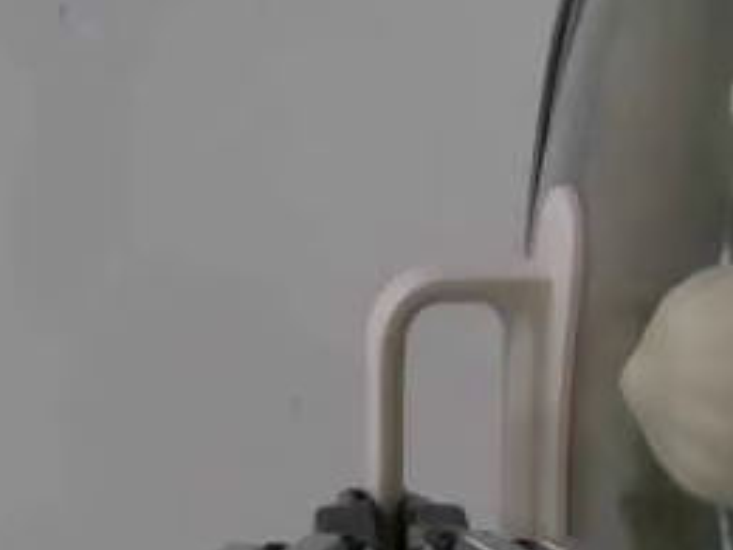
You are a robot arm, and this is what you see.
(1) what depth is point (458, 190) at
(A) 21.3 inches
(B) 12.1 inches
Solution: A
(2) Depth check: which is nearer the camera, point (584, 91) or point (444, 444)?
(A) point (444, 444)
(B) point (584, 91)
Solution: B
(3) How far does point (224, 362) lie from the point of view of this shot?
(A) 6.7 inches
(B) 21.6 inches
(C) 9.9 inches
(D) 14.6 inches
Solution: B
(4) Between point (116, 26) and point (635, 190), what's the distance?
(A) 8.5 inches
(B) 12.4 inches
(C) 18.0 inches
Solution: B
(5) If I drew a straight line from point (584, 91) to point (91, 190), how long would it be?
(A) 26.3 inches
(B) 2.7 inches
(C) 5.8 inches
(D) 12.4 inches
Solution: D
